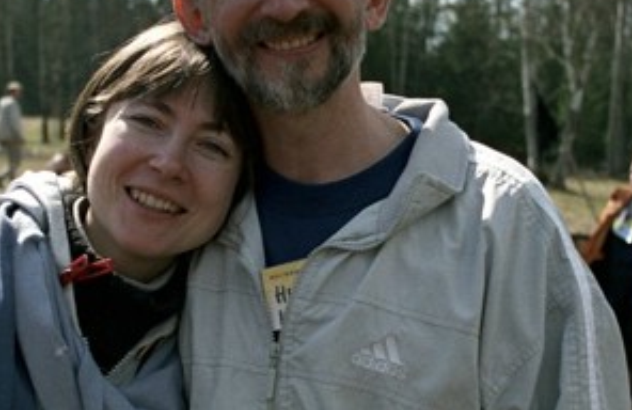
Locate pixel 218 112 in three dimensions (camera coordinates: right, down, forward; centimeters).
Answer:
(-16, -16, 187)

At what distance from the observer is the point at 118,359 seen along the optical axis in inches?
72.6

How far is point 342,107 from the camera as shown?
1.93m

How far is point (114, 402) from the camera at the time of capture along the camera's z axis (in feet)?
5.43

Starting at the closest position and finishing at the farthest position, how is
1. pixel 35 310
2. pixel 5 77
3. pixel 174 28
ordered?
pixel 35 310 → pixel 174 28 → pixel 5 77

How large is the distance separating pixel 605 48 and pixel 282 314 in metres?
41.4

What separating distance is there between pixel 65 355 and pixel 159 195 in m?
0.32

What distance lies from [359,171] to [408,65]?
142ft

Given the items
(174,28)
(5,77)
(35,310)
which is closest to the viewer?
(35,310)

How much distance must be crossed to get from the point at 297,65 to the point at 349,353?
19.5 inches

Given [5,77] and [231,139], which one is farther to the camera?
[5,77]

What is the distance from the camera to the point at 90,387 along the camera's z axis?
1.65 metres

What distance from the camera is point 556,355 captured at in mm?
1698

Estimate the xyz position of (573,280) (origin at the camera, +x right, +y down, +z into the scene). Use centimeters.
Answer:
(39, 12, 172)

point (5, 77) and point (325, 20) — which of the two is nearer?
point (325, 20)

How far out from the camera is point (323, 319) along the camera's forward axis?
174cm

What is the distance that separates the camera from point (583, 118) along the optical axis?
160ft

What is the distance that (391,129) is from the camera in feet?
6.58

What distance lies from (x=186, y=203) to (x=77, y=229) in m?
0.21

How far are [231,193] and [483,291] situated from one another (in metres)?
0.46

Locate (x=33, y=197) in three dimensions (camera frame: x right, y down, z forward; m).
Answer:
(-0.48, -0.01, 1.88)

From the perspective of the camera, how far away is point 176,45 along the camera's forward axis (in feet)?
6.33
